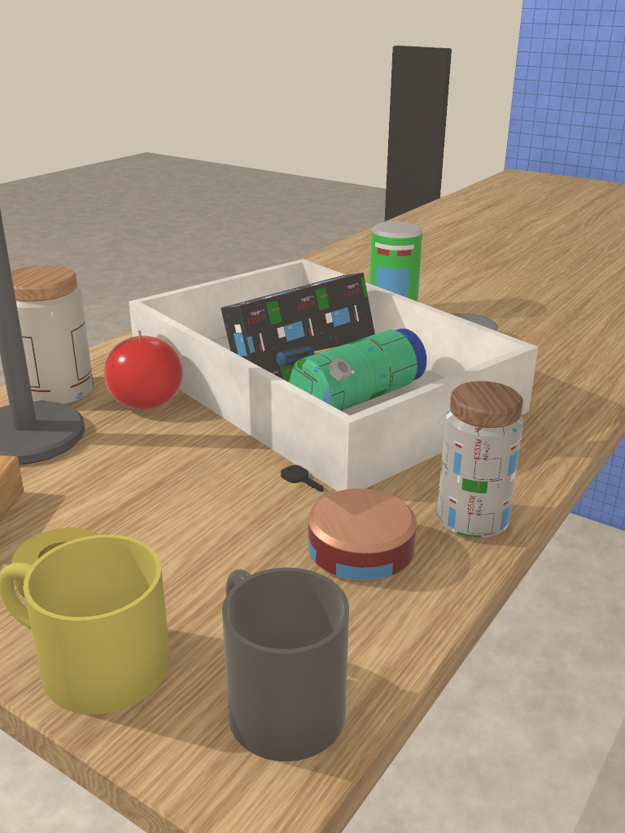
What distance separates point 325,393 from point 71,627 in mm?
400

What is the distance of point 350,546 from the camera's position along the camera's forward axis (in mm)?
620

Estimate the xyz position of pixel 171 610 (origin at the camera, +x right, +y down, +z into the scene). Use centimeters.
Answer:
(-10.3, 14.1, 60.5)

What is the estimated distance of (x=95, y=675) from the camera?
0.505 meters

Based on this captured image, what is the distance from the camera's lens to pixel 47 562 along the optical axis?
0.540m

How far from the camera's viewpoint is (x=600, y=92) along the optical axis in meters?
1.821

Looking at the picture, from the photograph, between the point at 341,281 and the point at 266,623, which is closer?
the point at 266,623

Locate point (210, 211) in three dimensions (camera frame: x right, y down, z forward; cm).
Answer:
(-63.2, -127.3, 515.0)

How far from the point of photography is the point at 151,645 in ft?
1.713

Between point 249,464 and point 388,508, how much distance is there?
0.577 feet

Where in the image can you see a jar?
(53, 333)

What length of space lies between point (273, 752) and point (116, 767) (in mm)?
92

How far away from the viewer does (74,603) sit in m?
0.570

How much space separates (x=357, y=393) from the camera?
850 mm

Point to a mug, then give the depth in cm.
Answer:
[98, 645], 49.5 cm

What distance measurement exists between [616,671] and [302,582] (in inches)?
57.87

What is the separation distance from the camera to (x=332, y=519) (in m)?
0.647

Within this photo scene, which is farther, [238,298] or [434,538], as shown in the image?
[238,298]

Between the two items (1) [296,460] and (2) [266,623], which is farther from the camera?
(1) [296,460]
